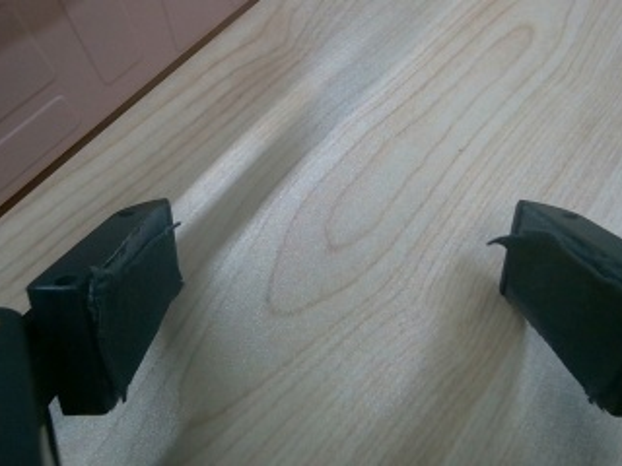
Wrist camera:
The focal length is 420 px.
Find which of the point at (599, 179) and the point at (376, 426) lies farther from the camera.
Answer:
point at (599, 179)
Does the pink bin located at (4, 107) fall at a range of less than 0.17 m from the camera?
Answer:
Yes.
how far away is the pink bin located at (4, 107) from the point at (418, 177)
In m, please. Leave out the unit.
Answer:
0.10
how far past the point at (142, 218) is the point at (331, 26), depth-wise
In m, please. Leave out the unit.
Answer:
0.06
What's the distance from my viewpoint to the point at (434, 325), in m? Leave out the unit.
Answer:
0.10
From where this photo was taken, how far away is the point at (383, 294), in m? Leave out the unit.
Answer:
0.10
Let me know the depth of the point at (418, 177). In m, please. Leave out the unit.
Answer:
0.11
